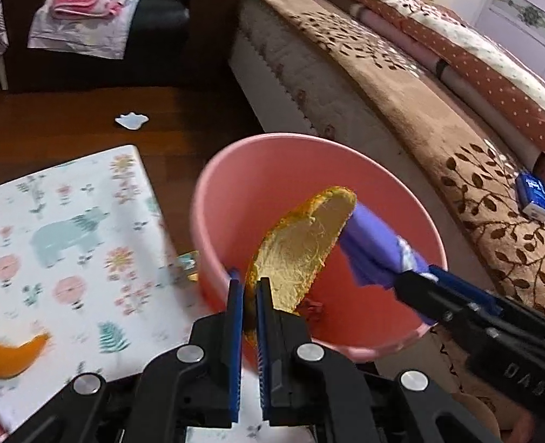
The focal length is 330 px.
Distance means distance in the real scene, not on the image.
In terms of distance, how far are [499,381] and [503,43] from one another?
3034 mm

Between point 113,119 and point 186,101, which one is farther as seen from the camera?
point 186,101

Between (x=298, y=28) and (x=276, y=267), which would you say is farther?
(x=298, y=28)

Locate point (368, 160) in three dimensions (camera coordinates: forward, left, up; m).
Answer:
(0.328, -0.099, 0.061)

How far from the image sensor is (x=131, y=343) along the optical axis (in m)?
0.19

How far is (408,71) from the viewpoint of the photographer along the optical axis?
640 millimetres

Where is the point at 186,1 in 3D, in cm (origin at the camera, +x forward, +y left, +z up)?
(99.8, 30.4, 80.4)

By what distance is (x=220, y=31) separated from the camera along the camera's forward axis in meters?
1.09

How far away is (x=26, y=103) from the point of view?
0.96 metres

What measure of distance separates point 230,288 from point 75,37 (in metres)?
1.18

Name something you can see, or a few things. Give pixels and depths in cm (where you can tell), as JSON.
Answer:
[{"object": "table", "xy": [81, 229], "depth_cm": 22.6}, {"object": "pink bucket", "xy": [210, 218]}, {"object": "blue box", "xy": [535, 196], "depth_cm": 39.2}, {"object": "purple mask", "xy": [367, 250], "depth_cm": 17.5}, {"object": "curved peel", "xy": [302, 250], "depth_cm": 13.0}]

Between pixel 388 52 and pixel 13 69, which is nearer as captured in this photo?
pixel 388 52

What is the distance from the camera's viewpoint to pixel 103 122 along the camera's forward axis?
100.1 cm

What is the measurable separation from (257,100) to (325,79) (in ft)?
1.29

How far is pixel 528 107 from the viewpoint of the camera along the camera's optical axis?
0.46 metres

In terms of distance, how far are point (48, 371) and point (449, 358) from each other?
53.6 cm

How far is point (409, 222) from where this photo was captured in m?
0.31

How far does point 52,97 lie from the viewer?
102.0cm
